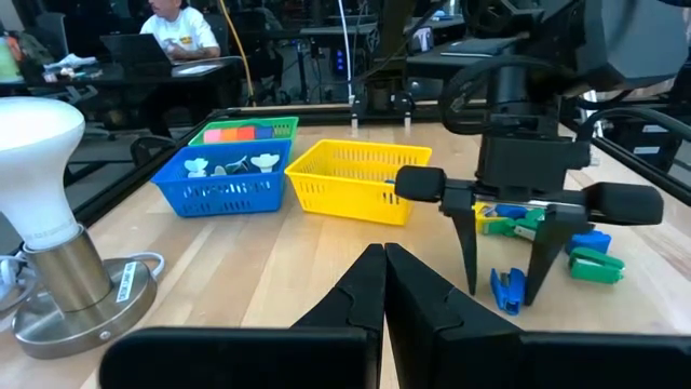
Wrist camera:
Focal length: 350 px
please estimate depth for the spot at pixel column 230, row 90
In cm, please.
219.8 cm.
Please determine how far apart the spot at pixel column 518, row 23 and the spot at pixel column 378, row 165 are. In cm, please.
25.2 cm.
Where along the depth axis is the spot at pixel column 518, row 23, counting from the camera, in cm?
25.6 cm.
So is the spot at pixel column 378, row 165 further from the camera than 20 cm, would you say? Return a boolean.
True
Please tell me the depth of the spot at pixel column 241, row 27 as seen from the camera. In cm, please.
269.3 cm.
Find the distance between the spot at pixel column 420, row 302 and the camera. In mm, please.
68 mm.
